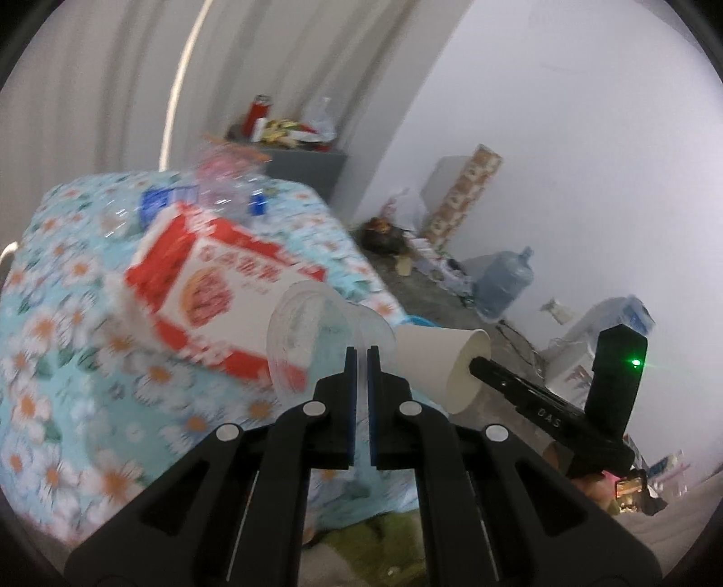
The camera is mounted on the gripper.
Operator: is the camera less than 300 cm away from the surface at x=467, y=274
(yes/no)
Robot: yes
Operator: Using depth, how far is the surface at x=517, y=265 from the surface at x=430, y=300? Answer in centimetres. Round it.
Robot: 54 cm
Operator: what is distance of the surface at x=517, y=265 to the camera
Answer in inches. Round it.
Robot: 54 in
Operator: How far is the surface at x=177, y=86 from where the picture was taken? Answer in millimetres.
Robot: 653 mm
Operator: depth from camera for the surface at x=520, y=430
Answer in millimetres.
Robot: 1008 mm
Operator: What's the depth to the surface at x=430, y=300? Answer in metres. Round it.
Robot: 1.43 m
